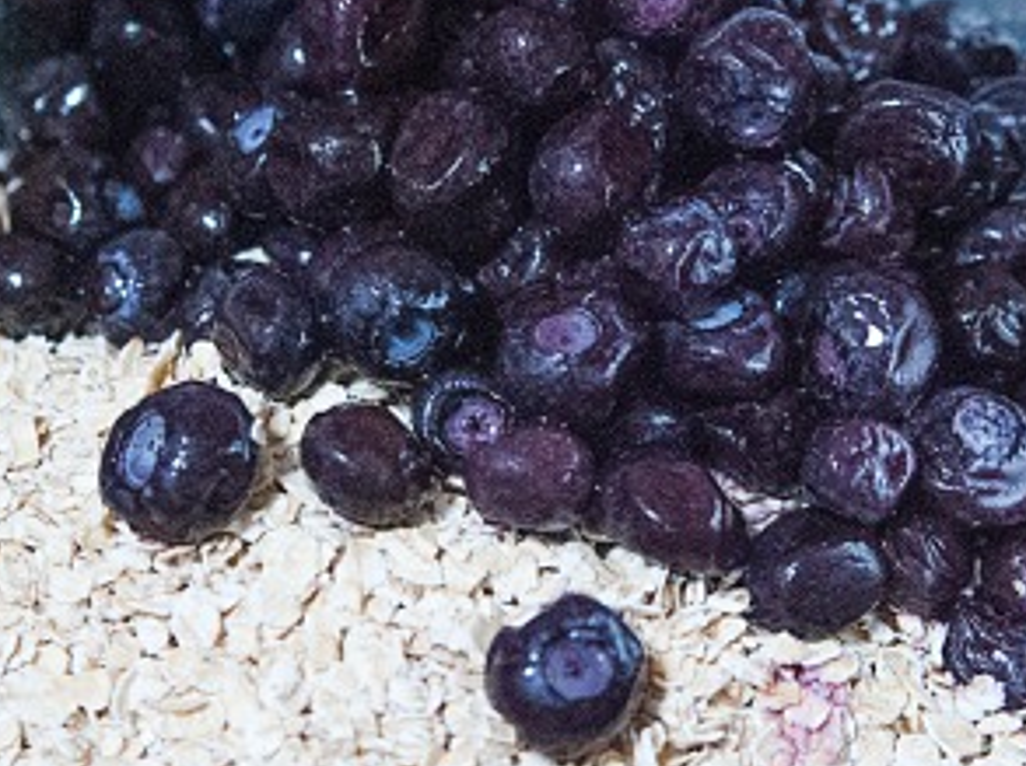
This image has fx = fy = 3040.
the blueberry @ (569, 676) distance from the frozen blueberry @ (180, 463) = 0.043 m
the frozen blueberry @ (180, 463) observed depth = 0.282 m
depth to the blueberry @ (569, 676) = 0.269 m
